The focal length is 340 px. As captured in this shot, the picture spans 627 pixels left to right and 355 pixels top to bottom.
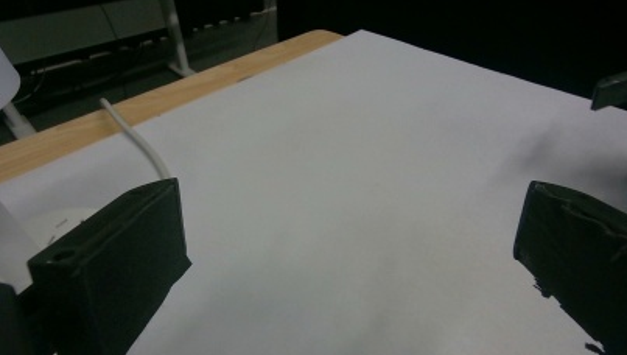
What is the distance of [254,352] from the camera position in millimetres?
201

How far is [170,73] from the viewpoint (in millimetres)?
1710

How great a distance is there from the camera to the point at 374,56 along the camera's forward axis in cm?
52.0

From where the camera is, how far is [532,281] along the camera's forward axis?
0.795 feet

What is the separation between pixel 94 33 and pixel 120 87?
0.278m

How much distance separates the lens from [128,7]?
4.611 ft

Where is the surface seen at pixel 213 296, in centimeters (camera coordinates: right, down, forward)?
(-6.7, 8.0, 22.6)

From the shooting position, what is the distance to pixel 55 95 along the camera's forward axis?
1528 millimetres

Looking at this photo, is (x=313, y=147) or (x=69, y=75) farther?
(x=69, y=75)

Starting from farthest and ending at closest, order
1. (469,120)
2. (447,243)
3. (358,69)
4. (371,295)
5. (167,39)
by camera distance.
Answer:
1. (167,39)
2. (358,69)
3. (469,120)
4. (447,243)
5. (371,295)

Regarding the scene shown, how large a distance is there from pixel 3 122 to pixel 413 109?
160.5 centimetres

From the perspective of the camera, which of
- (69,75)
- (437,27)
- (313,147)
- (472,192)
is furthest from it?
(69,75)

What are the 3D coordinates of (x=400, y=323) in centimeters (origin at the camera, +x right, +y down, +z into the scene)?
(5.7, 9.4, 21.7)

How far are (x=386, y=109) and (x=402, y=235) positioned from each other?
19.0 cm

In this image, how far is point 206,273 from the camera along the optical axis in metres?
0.239

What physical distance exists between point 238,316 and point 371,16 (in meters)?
1.000

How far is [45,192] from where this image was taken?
292 mm

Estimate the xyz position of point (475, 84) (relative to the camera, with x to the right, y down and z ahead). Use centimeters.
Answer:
(22.3, -12.8, 46.2)

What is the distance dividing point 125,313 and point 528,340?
0.781 ft

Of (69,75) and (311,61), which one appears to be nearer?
(311,61)

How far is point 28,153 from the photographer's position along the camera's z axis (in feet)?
1.161

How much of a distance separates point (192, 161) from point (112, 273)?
0.277 metres

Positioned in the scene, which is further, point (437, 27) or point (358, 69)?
point (437, 27)
